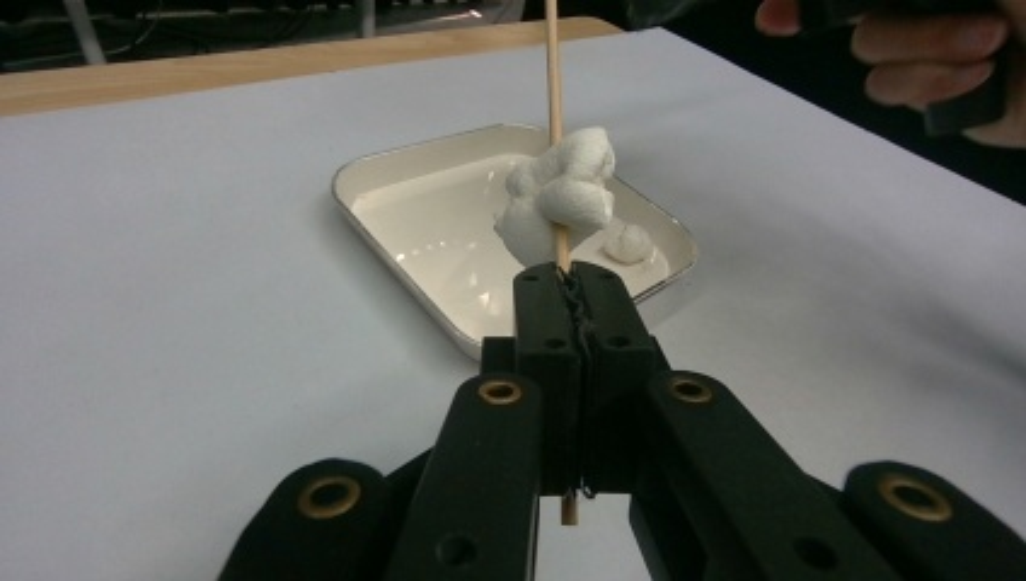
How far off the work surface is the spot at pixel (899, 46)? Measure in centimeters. 12.8 cm.
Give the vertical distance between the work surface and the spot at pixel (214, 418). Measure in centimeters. 0.0 cm.
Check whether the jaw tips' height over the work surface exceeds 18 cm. No.
